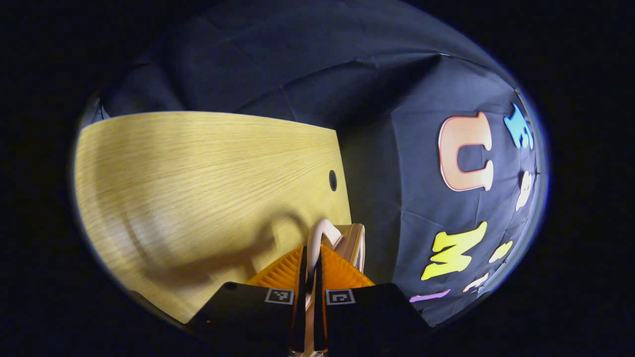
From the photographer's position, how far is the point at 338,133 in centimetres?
43.0

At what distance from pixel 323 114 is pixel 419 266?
0.734 metres

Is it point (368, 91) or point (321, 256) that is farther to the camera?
point (368, 91)

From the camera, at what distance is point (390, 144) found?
1.259ft

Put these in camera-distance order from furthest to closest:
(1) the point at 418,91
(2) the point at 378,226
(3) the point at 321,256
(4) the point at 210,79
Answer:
(2) the point at 378,226 > (1) the point at 418,91 > (4) the point at 210,79 > (3) the point at 321,256

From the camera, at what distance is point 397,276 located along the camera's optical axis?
48.7 centimetres

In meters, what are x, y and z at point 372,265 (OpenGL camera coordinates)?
(0.223, -0.387, -0.515)

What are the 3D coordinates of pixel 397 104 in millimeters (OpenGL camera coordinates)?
(218, 233, -339)

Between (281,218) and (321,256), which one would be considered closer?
(321,256)

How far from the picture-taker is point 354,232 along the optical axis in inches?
7.85

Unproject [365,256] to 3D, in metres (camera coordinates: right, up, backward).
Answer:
(0.185, -0.327, -0.514)

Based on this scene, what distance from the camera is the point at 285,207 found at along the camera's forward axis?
0.518 feet

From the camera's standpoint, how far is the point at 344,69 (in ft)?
0.982

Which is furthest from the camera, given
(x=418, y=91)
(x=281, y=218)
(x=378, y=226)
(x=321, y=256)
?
(x=378, y=226)

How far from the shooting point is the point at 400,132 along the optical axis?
1.193 ft

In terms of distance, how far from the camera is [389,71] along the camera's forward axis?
28.5 centimetres

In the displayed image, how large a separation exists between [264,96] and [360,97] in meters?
0.258

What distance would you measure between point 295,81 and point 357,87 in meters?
0.163

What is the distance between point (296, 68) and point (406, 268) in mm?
836

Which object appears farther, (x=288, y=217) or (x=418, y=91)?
(x=418, y=91)

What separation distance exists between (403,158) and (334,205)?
0.794 ft

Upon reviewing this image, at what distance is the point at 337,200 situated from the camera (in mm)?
355

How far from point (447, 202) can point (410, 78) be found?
43.4cm
